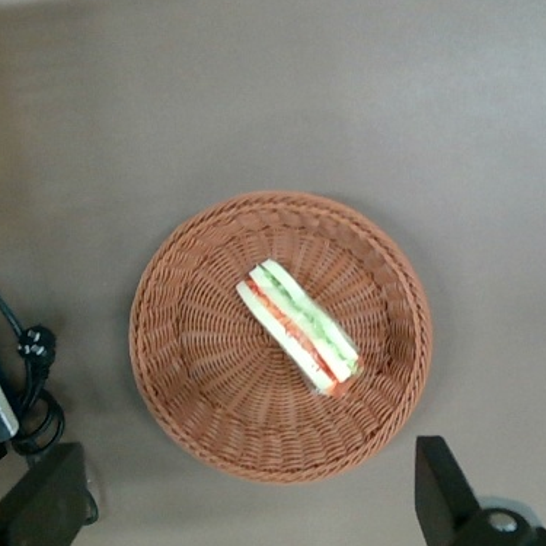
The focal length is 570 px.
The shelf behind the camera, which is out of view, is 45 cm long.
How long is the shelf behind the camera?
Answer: The shelf is 45 cm long.
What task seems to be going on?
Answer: Picking or placing a sandwich
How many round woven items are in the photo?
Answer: There is one round woven item.
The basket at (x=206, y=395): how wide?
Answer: 30.1 centimeters
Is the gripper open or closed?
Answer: It is open.
